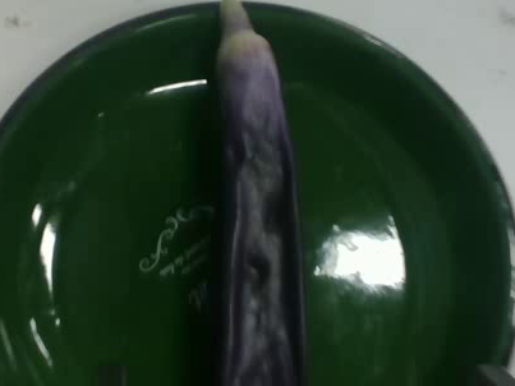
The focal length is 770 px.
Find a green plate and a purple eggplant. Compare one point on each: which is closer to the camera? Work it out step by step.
Green plate: at (86, 254), depth ~ 33.6 cm
Purple eggplant: at (260, 303), depth ~ 28.3 cm
Comparison: 28.3 < 33.6
Answer: purple eggplant
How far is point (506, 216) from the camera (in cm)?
31.9
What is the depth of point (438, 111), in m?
0.34
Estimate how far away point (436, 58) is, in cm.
36.9
